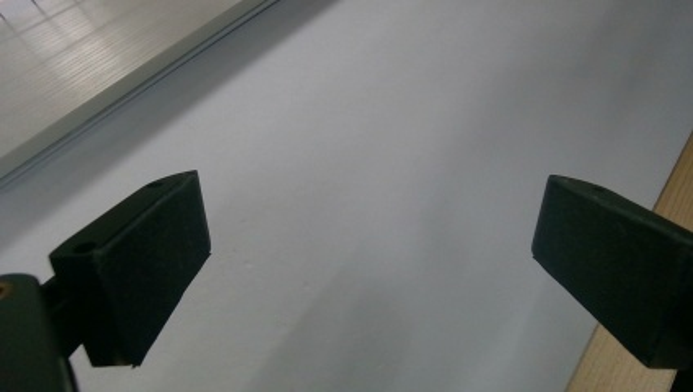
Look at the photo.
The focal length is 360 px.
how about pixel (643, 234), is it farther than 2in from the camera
Yes.
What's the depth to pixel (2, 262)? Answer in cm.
16.6cm.
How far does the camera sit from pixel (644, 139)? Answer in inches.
6.9in.
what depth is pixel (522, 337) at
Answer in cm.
12.9cm.
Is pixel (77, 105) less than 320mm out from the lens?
Yes.
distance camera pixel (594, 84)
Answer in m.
0.198m.
